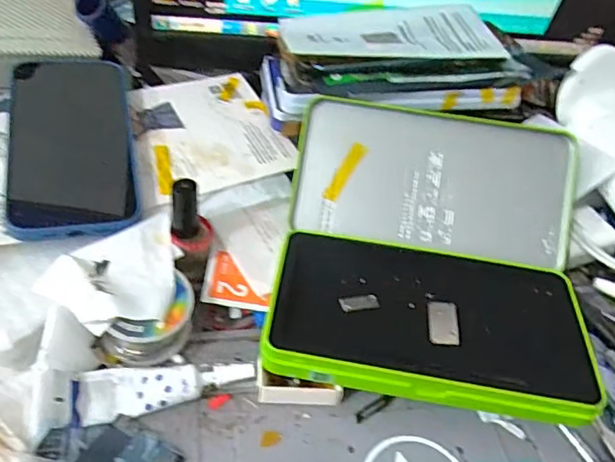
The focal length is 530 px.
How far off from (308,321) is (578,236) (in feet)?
0.71

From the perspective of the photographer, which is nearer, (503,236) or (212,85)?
(503,236)

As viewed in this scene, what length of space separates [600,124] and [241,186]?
0.28m

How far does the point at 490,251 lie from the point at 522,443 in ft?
0.42

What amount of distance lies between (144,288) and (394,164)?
0.19m

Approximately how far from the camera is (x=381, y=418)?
0.31 metres

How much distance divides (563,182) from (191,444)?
30.1cm

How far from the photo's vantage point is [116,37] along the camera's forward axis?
456mm

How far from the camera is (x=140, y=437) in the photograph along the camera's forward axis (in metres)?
0.28

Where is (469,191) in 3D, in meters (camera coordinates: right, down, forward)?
(0.116, -0.028, 0.387)

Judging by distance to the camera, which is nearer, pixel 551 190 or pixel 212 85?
pixel 551 190

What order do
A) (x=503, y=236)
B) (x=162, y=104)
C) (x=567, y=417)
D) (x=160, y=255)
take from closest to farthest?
1. (x=567, y=417)
2. (x=160, y=255)
3. (x=503, y=236)
4. (x=162, y=104)

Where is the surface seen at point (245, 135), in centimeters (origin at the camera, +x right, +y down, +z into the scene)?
(-4.9, -7.5, 41.6)

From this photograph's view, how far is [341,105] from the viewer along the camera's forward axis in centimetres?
38.4

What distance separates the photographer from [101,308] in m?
0.28

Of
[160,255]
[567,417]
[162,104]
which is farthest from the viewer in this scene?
[162,104]

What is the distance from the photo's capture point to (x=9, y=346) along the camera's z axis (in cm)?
27.7

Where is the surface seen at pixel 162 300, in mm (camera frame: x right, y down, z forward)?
(-83, 40, 303)

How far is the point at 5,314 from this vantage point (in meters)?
0.28

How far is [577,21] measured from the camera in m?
0.49

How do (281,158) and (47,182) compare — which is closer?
(47,182)

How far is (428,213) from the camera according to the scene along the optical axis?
1.252ft

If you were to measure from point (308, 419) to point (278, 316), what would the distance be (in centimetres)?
6.1
